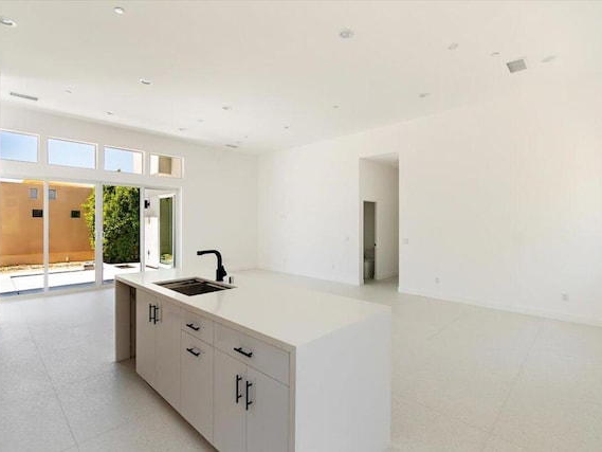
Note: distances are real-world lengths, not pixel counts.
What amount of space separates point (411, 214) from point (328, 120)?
2546mm

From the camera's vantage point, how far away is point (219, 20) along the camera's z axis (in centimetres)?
323

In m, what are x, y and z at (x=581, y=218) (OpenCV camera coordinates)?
(4.04, -0.11, 4.41)

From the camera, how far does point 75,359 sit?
330cm

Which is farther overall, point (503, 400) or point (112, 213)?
point (112, 213)

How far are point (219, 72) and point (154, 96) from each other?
1548 millimetres

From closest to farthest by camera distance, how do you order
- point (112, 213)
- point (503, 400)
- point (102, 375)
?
1. point (503, 400)
2. point (102, 375)
3. point (112, 213)

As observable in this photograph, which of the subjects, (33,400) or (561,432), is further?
(33,400)

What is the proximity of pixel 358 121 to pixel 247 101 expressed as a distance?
231cm

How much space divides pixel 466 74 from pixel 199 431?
5.07m

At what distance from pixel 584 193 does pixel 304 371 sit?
516 cm

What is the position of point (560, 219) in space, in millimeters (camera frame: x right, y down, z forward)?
(3881, -94, 4593)

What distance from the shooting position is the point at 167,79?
182 inches

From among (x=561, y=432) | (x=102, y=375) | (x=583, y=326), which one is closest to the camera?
(x=561, y=432)

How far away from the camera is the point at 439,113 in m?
5.88

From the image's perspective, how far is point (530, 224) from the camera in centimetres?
487

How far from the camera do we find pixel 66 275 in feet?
22.0

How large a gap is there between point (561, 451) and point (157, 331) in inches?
113

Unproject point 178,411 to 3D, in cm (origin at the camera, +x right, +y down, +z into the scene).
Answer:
(-86, 130, 221)

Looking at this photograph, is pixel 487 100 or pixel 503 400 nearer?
pixel 503 400

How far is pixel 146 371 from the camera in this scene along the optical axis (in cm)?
269

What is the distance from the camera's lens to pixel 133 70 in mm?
4307

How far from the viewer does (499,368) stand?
301 centimetres
